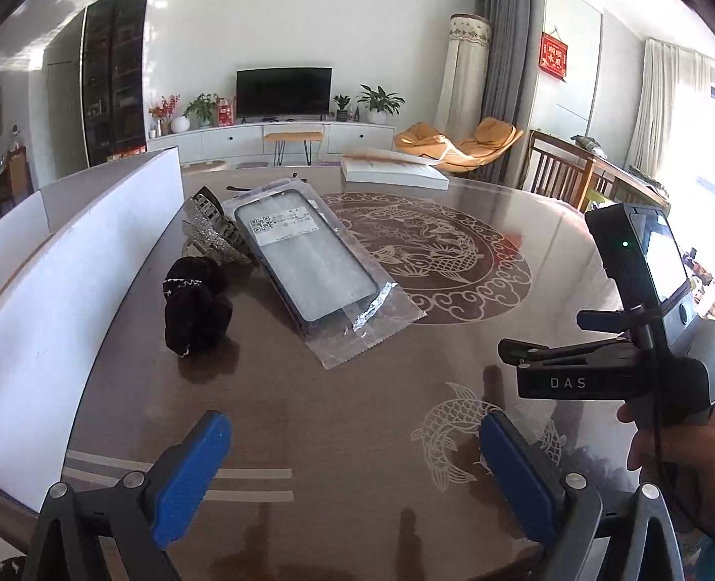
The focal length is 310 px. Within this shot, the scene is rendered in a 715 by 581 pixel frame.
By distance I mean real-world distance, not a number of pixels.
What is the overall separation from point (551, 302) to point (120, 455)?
1.361 feet

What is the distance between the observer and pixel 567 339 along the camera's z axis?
10.06 inches

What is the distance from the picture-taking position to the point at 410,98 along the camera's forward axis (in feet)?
8.544

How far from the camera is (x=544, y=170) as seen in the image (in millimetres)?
2024

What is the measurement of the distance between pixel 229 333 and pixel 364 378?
0.359 ft

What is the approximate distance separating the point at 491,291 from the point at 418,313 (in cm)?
10.0

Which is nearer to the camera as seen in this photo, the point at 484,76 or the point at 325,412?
the point at 325,412

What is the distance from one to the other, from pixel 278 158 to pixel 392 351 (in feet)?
9.358

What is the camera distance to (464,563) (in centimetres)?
10.4

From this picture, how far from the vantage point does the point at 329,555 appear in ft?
0.352

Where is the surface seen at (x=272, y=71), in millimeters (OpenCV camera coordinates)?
(-760, -2053, 2288)

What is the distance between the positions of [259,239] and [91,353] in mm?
179

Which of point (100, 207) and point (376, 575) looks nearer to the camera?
point (376, 575)

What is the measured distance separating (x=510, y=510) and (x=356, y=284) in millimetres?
203

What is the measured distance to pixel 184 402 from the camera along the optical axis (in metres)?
0.168

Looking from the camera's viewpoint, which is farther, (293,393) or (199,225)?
(199,225)

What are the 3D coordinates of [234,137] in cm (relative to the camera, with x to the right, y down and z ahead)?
(-110.7, -144.1, 247.2)

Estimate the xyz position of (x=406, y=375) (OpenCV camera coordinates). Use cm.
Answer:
(3.4, 5.8, 20.7)

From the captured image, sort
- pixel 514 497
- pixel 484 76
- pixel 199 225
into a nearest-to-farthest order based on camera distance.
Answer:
pixel 514 497, pixel 199 225, pixel 484 76

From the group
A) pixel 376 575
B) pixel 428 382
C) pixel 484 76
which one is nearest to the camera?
pixel 376 575

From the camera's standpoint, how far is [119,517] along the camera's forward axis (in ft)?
0.132

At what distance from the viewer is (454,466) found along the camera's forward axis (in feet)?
0.501

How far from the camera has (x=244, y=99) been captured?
2.394m
